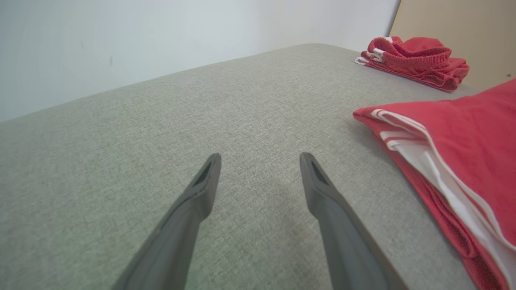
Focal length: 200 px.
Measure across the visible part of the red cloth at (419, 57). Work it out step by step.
Physical size ≈ 15.3 cm
Opposite edges: (371, 42), (466, 73)
Size in pixels = √((466 − 371)² + (73 − 42)²) = 100 px
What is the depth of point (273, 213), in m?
0.123
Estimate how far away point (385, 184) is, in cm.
14.6
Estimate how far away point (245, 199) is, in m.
0.128
